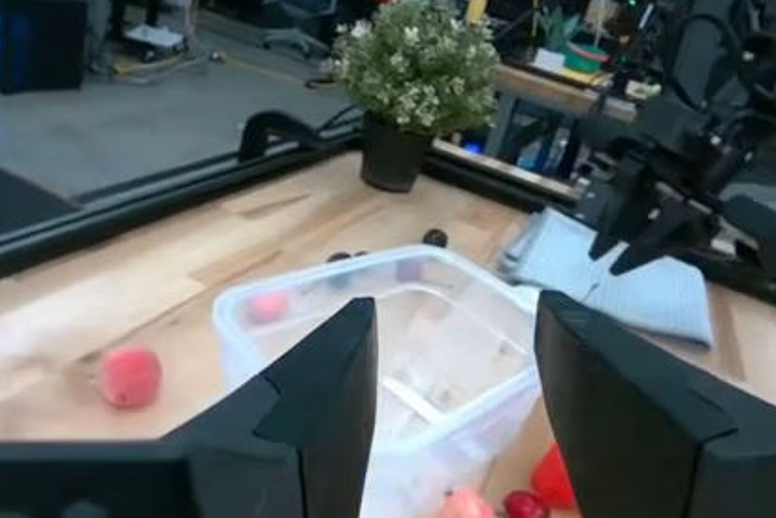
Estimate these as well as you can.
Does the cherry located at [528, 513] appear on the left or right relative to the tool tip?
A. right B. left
A.
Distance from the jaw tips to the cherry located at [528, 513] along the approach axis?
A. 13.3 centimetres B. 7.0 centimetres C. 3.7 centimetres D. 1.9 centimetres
A.
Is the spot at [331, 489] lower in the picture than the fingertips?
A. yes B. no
A.
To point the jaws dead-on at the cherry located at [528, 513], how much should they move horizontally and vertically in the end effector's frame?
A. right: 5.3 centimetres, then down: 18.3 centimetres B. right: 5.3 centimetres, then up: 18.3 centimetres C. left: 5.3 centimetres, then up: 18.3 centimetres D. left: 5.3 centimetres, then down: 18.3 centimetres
A.
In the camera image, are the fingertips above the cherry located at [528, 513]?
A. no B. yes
B.
